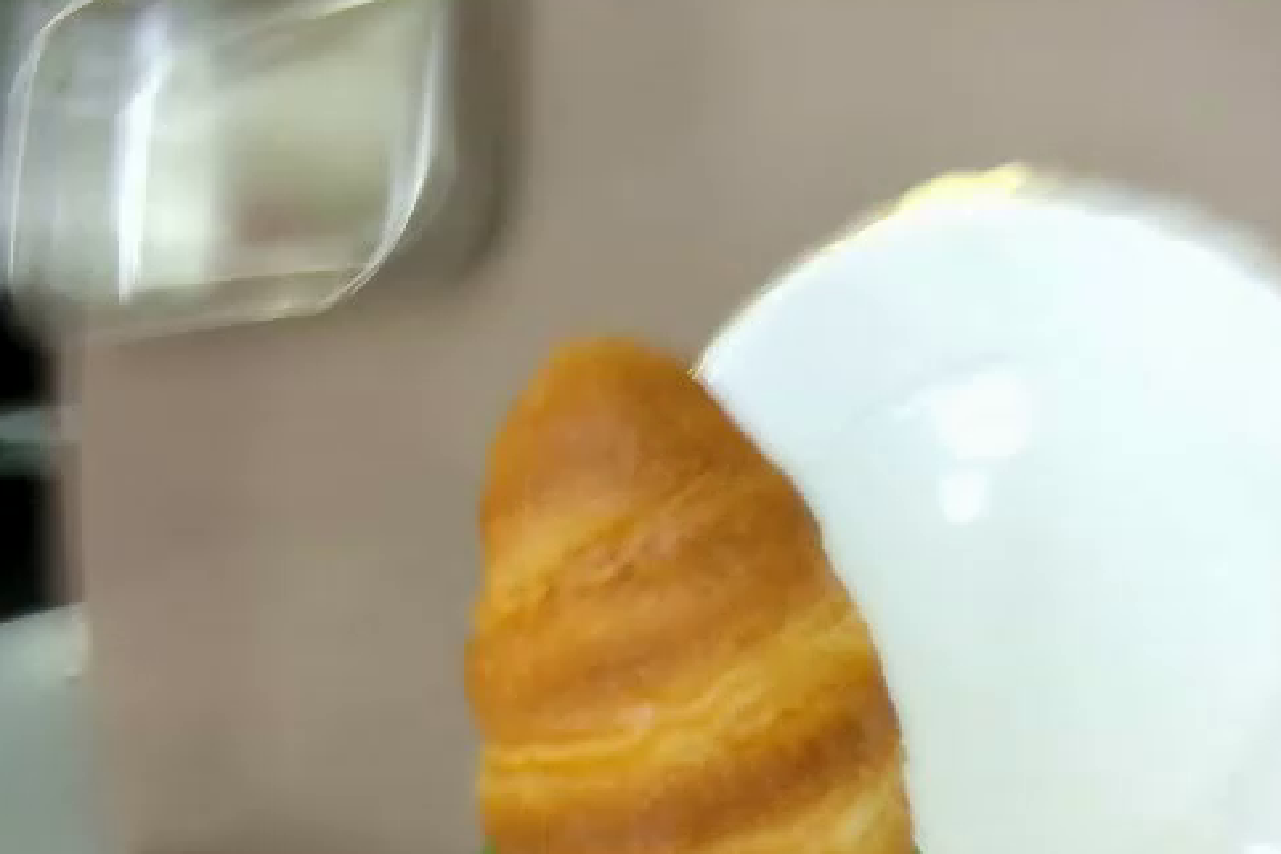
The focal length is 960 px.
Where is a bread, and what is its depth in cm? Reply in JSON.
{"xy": [696, 812], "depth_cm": 9.5}
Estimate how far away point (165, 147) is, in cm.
31.6
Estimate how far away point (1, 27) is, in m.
1.54
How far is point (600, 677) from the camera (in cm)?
9.8
